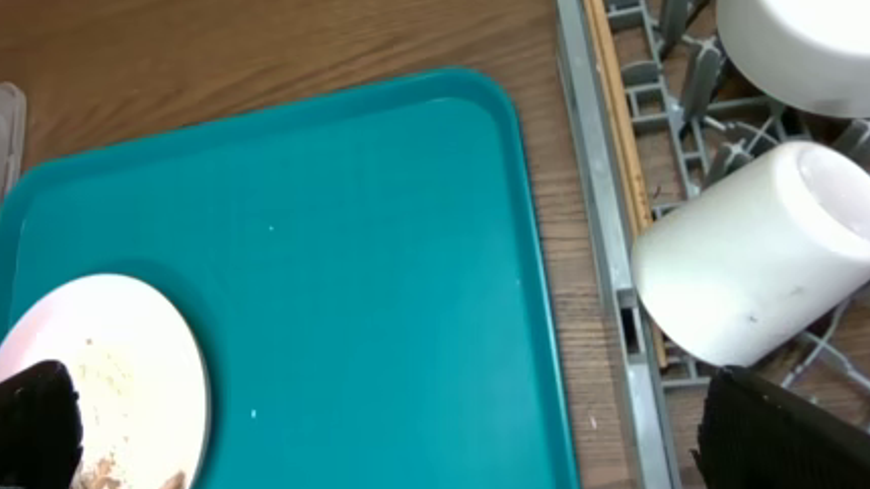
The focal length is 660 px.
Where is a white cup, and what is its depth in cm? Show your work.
Pixel: (761, 254)
Edges: (718, 182), (812, 320)
Span in the image = √((812 - 718)² + (320 - 182)²) = 167 px
True span ≈ 6.3 cm
Depth = focal length · true span / span in the image = 660 · 6.3 / 167 = 24.9 cm
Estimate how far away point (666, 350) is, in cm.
31.1
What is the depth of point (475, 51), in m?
0.443
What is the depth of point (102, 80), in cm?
54.9
